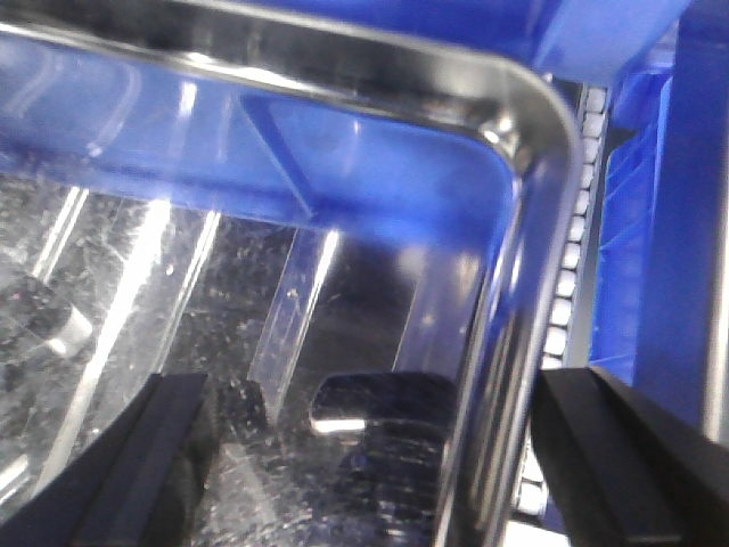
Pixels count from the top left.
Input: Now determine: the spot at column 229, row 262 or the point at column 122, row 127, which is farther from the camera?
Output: The spot at column 229, row 262.
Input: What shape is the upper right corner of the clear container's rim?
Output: The corner of the rim is rounded.
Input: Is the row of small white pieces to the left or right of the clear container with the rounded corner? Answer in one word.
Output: Right
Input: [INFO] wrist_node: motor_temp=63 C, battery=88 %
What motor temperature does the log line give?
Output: 63 C
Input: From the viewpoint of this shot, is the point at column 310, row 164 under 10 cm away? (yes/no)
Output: No.
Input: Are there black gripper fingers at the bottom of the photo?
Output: Yes, there are two.
